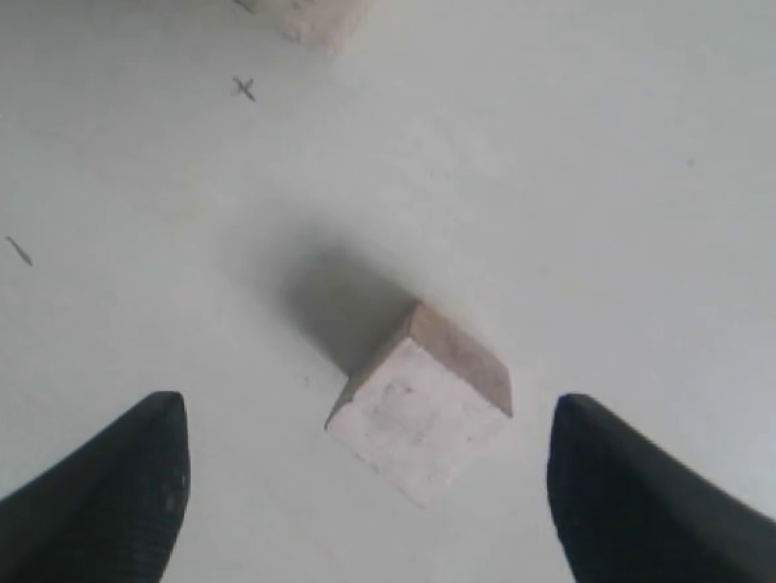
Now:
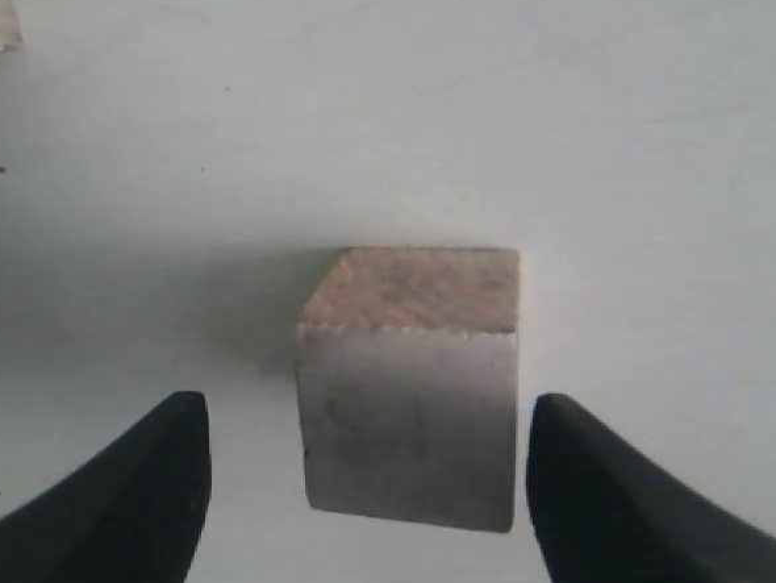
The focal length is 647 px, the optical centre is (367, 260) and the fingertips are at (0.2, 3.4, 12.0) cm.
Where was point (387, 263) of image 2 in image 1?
[444, 329]
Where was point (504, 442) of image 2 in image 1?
[465, 464]
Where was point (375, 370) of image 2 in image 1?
[428, 388]
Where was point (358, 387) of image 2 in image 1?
[411, 390]
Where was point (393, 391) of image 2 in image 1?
[428, 404]
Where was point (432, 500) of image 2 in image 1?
[399, 468]
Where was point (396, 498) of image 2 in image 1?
[381, 455]
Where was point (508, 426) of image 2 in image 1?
[471, 459]
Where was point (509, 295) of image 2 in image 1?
[507, 395]
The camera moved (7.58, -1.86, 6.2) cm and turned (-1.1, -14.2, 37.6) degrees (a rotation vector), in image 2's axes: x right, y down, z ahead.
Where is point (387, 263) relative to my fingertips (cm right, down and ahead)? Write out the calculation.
In image 1: (444, 329)
Lens distortion: small
With the camera's turn undone = (444, 329) rotated by (1.1, 14.2, -37.6) degrees = (628, 203)
Parallax in x = 628 - 387 = 241 px
Pixels from centre = 628 - 367 = 261 px
Depth = (focal length × move right - pixels from centre × move ahead) / parallax = (647 × 7.58 - 261 × 6.2) / 241 = (4904.26 - 1618.2) / 241 = 3286.06 / 241 = 13.6 cm
Right of the camera = (x - centre x) × depth / focal length = (387 - 367) × 13.6 / 647 = 0.4 cm
Down from the camera = (y - centre y) × depth / focal length = (263 - 260) × 13.6 / 647 = 0.1 cm
Offset = (right, down, depth) - fingertips = (0.4, 0.1, 13.6) - (0.2, 3.4, 12.0) = (0.2, -3.3, 1.6) cm
Between the fingers? no
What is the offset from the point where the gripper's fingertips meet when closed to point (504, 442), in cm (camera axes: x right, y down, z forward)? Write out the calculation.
In image 1: (465, 464)
Lens distortion: small
With the camera's turn undone = (465, 464) rotated by (1.1, 14.2, -37.6) degrees = (741, 305)
Parallax in x = 741 - 504 = 237 px
Pixels from centre = 741 - 367 = 374 px
Depth = (focal length × move right - pixels from centre × move ahead) / parallax = (647 × 7.58 - 374 × 6.2) / 237 = (4904.26 - 2318.8) / 237 = 2585.46 / 237 = 10.9 cm
Right of the camera = (x - centre x) × depth / focal length = (504 - 367) × 10.9 / 647 = 2.3 cm
Down from the camera = (y - centre y) × depth / focal length = (442 - 260) × 10.9 / 647 = 3.1 cm
Offset = (right, down, depth) - fingertips = (2.3, 3.1, 10.9) - (0.2, 3.4, 12.0) = (2.1, -0.3, -1.1) cm
Between the fingers? maybe
